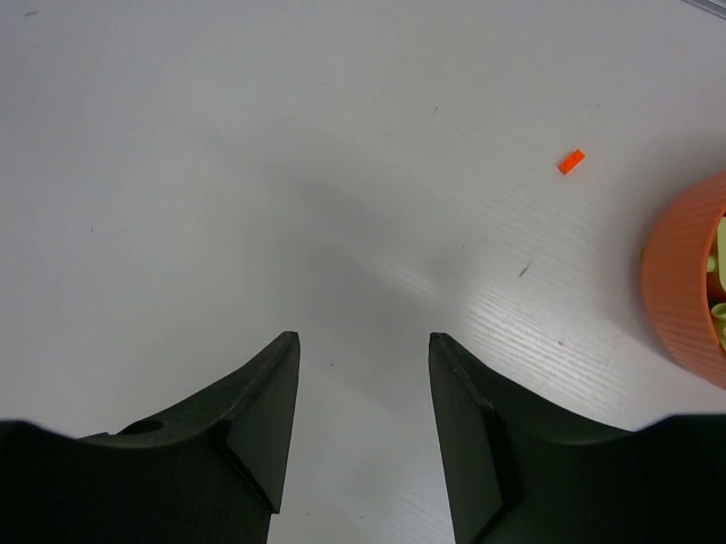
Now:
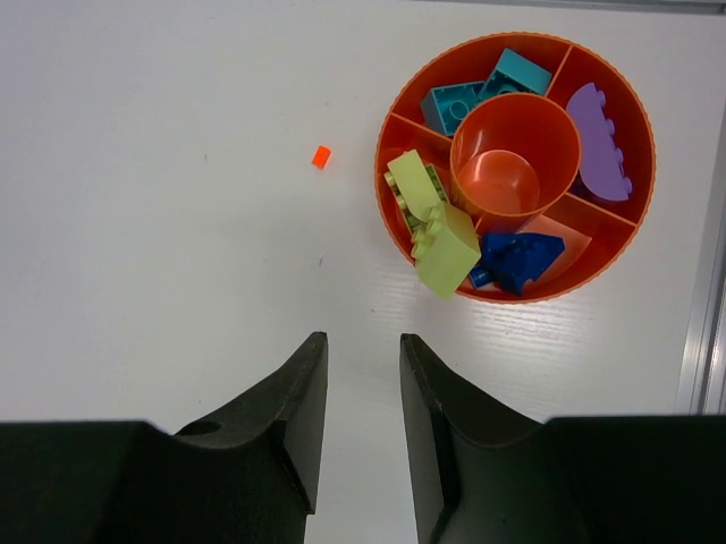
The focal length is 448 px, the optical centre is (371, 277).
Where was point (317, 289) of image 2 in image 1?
[508, 299]
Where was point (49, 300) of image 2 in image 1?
[198, 194]
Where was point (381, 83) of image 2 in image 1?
[669, 107]
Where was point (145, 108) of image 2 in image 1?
[386, 27]
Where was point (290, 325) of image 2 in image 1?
[465, 325]
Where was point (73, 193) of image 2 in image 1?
[267, 88]
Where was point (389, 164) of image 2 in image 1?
[721, 220]
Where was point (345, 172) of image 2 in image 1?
[589, 188]
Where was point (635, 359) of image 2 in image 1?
out of view
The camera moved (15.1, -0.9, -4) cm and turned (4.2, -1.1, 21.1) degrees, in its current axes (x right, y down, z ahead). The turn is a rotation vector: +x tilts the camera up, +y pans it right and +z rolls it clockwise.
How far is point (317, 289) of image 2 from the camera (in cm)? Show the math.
Same point in image 1: (508, 299)
Lens distortion: small
Without the rotation = (508, 299) rotated by (-4.2, 1.1, -21.1) degrees = (522, 279)
Disparity in x = 522 - 317 = 205 px
Pixels from centre = 522 - 371 = 151 px
Depth = (focal length * move right - pixels from centre * move ahead) / disparity = (448 * 15.1 - 151 * (-4)) / 205 = (6764.8 - (-604)) / 205 = 7368.8 / 205 = 35.9 cm
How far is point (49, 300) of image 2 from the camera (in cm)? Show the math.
Same point in image 1: (198, 194)
Lens distortion: small
Without the rotation = (198, 194) rotated by (-4.2, 1.1, -21.1) degrees = (197, 292)
Disparity in x = 197 - 49 = 148 px
Pixels from centre = 197 - 371 = -174 px
Depth = (focal length * move right - pixels from centre * move ahead) / disparity = (448 * 15.1 - (-174) * (-4)) / 148 = (6764.8 - 696) / 148 = 6068.8 / 148 = 41.0 cm
